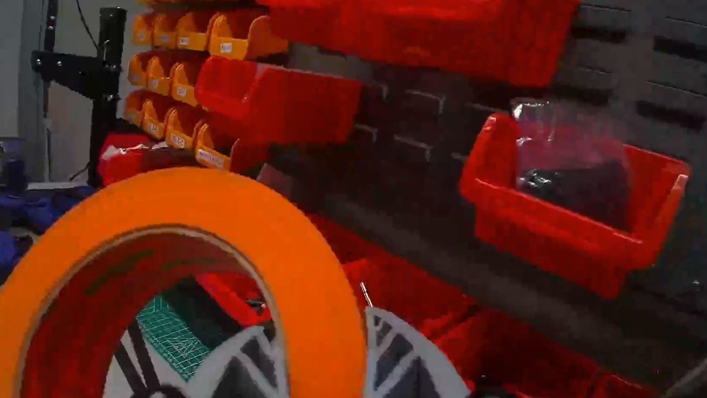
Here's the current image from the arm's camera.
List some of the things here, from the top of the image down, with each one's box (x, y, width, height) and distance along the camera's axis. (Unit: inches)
orange plastic bin: [208, 9, 81, 51], 22.0 in
red plastic bin: [195, 56, 167, 88], 14.9 in
orange plastic bin: [170, 59, 32, 47], 25.4 in
clear plastic bag: [513, 102, 117, 128], 9.5 in
orange plastic bin: [165, 104, 39, 46], 26.3 in
red plastic bin: [460, 114, 230, 184], 7.3 in
red plastic bin: [343, 254, 133, 83], 15.0 in
red plastic bin: [195, 272, 76, 56], 15.0 in
green cutting mat: [137, 296, 74, 86], 19.2 in

